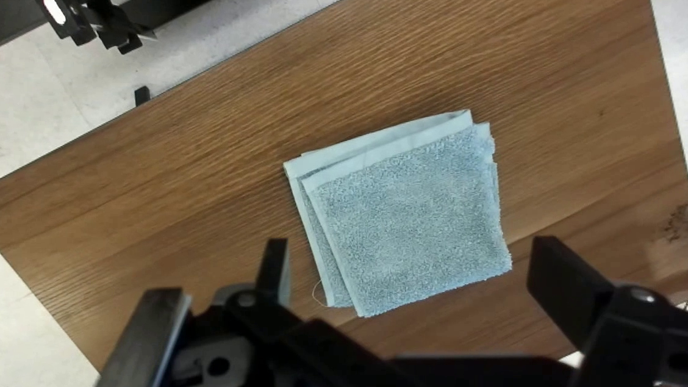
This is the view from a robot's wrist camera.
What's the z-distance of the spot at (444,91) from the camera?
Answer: 415 millimeters.
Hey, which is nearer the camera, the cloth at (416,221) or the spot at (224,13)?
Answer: The cloth at (416,221).
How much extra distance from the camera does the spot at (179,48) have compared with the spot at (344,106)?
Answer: 597 millimeters.
